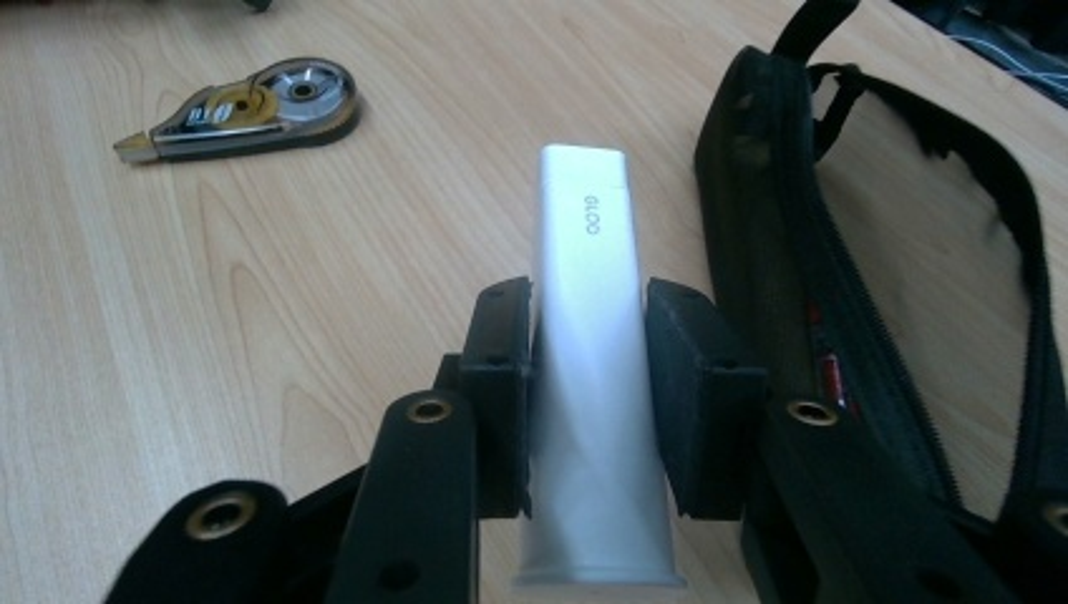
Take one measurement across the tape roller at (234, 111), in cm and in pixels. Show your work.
Real span: about 3.1 cm
Edge pixels: (231, 85), (240, 152)
Span in the image = sqrt((240 - 231)^2 + (152 - 85)^2) = 68 px
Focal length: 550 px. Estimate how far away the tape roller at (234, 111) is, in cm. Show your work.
Depth = focal length * real span / span in the image = 550 * 3.1 / 68 = 25.1 cm
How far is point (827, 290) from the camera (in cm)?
13.8
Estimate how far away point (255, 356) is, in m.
0.19
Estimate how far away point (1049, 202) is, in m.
0.29
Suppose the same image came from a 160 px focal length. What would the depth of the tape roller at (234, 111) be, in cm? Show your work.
Depth = focal length * real span / span in the image = 160 * 3.1 / 68 = 7.3 cm
